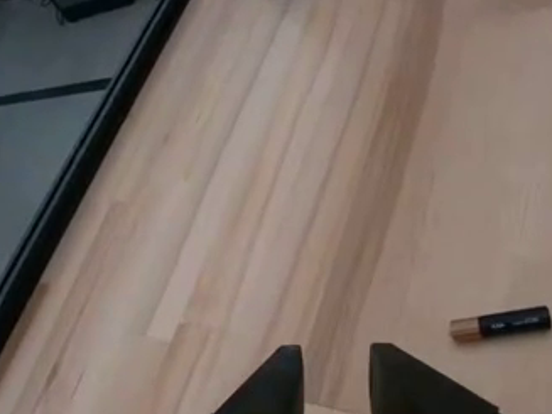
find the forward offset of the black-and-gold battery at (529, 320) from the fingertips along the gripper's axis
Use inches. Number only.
4.8
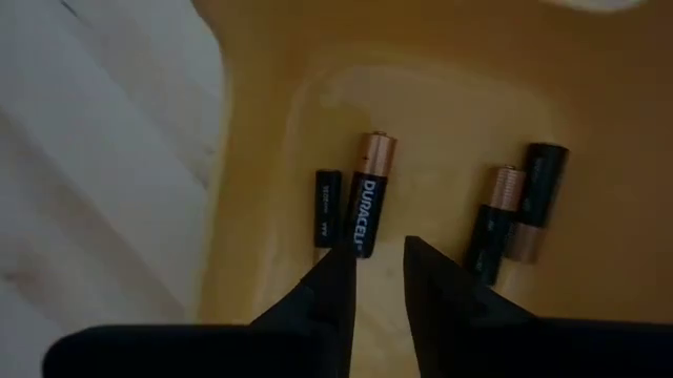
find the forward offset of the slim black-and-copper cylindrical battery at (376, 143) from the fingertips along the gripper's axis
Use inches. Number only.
1.4
